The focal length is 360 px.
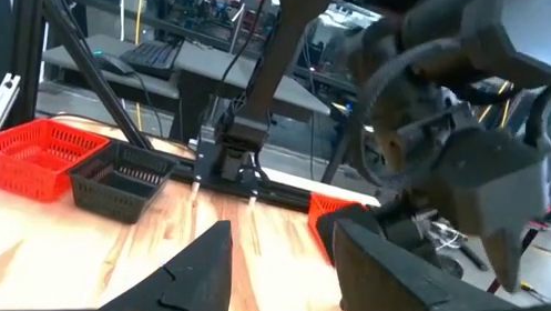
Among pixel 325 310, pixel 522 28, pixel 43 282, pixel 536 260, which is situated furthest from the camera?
pixel 536 260

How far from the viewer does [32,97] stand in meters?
0.548

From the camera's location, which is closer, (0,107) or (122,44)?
(0,107)

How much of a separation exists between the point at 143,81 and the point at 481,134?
86.6 centimetres

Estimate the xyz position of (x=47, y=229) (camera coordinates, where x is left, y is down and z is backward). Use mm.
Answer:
(270, 87, -402)

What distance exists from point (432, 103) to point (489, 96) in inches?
1.39

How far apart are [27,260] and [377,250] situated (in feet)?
1.309

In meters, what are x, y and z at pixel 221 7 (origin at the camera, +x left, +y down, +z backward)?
(0.494, -1.324, -3.266)

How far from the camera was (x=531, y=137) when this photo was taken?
24.3 cm

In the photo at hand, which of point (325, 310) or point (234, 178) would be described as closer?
point (325, 310)

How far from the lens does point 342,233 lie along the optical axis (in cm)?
9.8

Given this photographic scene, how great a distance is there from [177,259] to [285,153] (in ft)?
11.065

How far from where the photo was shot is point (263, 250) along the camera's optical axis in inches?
20.71

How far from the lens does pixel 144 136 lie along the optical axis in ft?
2.070

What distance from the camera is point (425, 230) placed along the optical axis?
276 mm

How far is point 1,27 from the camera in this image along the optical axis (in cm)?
240.9

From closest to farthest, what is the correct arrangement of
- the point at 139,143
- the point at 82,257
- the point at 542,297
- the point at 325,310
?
1. the point at 82,257
2. the point at 325,310
3. the point at 139,143
4. the point at 542,297

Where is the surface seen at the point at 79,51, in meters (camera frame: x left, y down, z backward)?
(0.306, -0.161, -0.547)

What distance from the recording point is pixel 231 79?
3.273 feet

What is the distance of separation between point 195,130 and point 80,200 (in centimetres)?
59.4

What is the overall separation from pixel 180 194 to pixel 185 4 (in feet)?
10.075

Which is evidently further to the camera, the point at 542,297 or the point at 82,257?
the point at 542,297

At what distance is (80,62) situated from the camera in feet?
1.815
